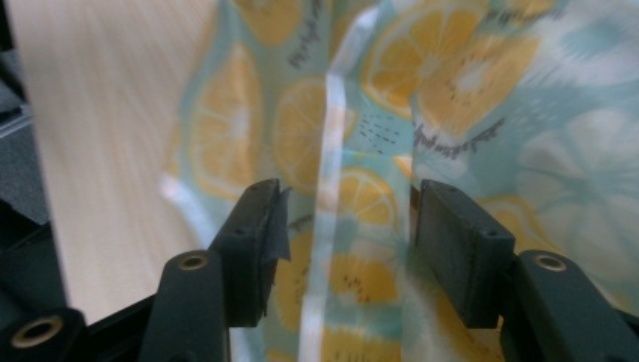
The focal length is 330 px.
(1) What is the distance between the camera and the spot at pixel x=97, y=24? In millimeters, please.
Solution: 280 mm from the camera.
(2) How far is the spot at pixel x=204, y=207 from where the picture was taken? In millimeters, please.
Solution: That's 191 mm.
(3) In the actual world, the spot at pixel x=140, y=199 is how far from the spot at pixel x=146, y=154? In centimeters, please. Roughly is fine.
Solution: Around 3 cm, point to point.
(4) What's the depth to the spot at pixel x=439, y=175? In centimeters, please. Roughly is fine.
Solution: About 12 cm from the camera.
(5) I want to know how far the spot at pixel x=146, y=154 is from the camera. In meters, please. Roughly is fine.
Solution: Close to 0.22 m.
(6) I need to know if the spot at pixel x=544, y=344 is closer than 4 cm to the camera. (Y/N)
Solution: N
